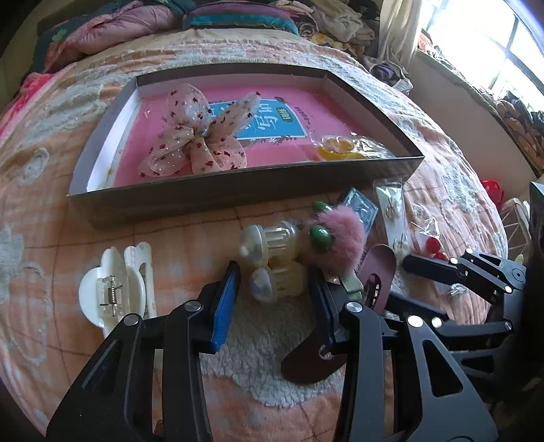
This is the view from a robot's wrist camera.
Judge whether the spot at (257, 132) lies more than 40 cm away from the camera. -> no
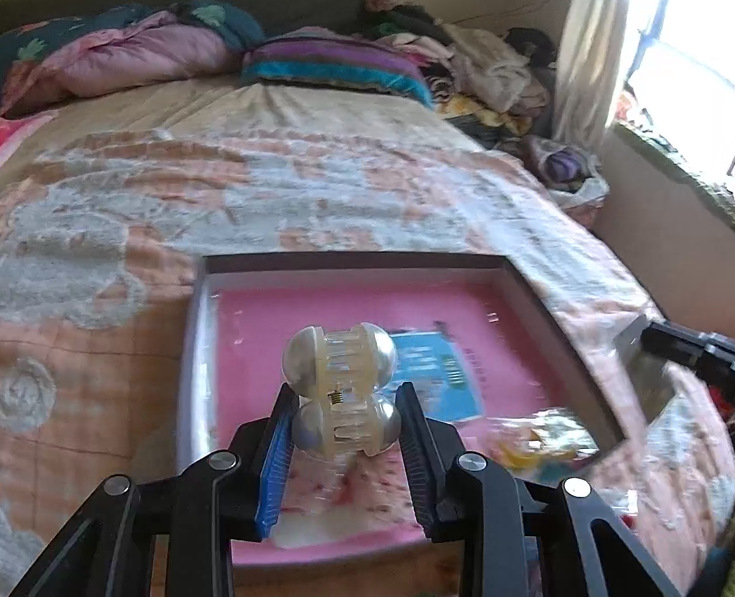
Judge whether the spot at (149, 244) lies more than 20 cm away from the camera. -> yes
